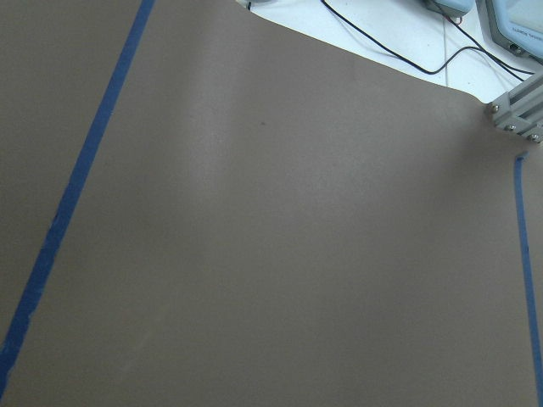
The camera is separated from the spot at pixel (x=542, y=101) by thirty-eight centimetres.
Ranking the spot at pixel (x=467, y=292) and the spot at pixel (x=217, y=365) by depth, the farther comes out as the spot at pixel (x=467, y=292).
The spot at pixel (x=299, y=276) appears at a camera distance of thirty centimetres.
